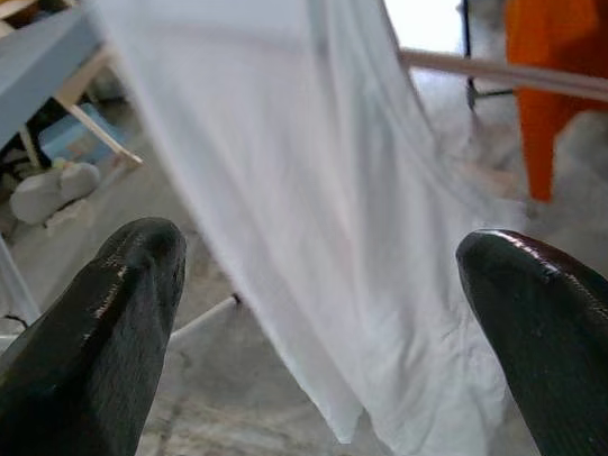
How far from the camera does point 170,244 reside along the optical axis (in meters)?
0.090

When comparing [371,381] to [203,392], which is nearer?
[371,381]

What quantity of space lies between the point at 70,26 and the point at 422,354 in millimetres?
639

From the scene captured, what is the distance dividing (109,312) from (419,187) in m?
0.274

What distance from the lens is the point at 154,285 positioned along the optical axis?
82 millimetres

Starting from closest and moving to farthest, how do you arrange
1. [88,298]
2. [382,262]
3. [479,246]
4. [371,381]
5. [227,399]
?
[88,298]
[479,246]
[382,262]
[371,381]
[227,399]

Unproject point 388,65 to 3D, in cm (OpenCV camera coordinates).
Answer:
(4.9, -9.4, 26.0)

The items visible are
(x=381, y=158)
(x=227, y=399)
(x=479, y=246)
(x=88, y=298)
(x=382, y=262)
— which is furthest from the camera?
(x=227, y=399)

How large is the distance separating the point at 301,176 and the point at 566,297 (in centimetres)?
26.4

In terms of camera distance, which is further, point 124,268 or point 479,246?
point 479,246

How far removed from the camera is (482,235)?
9.9cm

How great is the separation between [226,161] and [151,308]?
26.4 cm

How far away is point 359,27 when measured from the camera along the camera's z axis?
25.2 centimetres

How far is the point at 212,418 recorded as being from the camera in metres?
0.945

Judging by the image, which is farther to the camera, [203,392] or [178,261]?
[203,392]

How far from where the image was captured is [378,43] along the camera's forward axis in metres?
0.254

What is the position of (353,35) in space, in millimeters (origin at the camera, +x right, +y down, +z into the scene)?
(28, -109, 256)

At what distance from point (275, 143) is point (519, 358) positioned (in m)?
0.255

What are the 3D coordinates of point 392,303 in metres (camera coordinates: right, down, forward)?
(0.072, 0.061, 0.369)

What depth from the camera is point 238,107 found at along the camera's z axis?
1.018 ft

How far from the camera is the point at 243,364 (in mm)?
1000

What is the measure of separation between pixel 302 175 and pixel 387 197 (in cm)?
6.1

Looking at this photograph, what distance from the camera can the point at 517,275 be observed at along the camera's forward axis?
0.271ft
